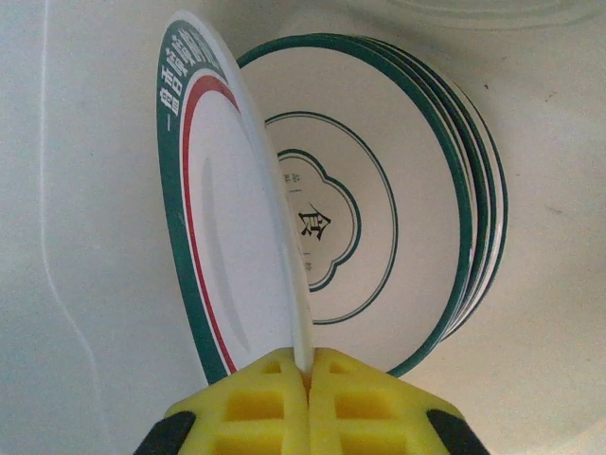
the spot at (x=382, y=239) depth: 17.7 centimetres
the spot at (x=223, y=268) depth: 18.3 centimetres
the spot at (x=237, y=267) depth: 17.1 centimetres
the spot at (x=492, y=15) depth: 16.8 centimetres
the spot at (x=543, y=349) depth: 18.2 centimetres
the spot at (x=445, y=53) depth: 18.3 centimetres
